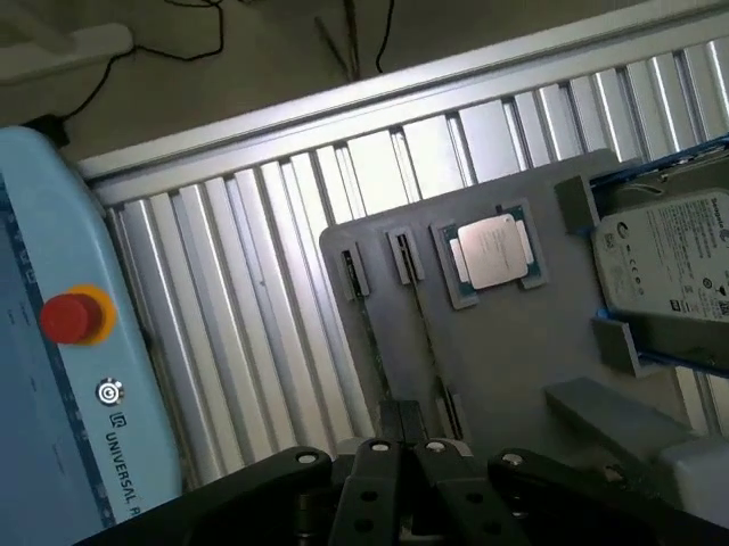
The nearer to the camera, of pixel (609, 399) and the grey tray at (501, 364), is pixel (609, 399).
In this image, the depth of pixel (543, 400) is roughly thirty centimetres.
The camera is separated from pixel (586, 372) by thirty centimetres.
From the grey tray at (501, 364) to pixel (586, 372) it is six centimetres.
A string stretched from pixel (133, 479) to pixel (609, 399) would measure twenty-nine centimetres.
